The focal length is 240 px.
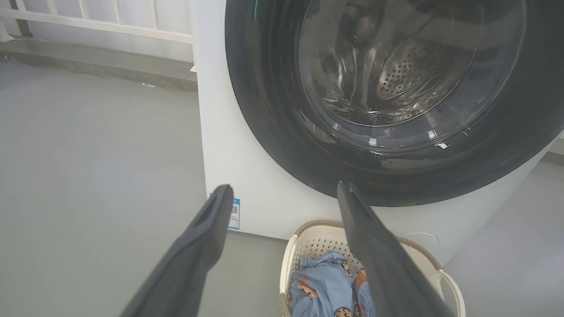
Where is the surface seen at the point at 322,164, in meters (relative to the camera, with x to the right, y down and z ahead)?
(0.069, 0.011, 0.418)

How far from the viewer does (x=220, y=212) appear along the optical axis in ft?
0.283

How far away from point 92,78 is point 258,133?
52.85 inches

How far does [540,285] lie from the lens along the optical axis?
0.587m

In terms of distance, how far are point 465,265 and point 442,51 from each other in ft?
1.885

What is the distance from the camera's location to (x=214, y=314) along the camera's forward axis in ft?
1.507

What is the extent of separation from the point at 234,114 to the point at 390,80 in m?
0.261

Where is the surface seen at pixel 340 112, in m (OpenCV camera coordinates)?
(0.101, -0.079, 0.423)

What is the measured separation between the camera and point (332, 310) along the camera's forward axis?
15.59 inches

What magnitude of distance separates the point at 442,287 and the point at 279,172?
36.0 cm

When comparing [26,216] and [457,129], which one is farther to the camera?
[26,216]

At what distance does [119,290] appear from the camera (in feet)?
1.561

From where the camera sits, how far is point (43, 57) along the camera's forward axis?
127.7 centimetres

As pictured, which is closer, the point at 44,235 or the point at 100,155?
the point at 44,235

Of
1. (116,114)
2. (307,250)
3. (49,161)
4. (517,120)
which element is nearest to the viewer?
(517,120)

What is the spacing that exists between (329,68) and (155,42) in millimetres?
1336

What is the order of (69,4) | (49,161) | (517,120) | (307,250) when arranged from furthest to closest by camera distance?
(69,4) → (49,161) → (307,250) → (517,120)

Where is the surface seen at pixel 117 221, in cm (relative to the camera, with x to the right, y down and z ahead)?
(-40.5, 15.5, 61.0)

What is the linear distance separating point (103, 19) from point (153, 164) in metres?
0.984

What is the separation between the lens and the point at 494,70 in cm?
33.1

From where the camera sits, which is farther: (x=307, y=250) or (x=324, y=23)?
(x=307, y=250)

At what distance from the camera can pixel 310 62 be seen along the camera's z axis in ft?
1.222

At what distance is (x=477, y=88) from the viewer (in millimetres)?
362
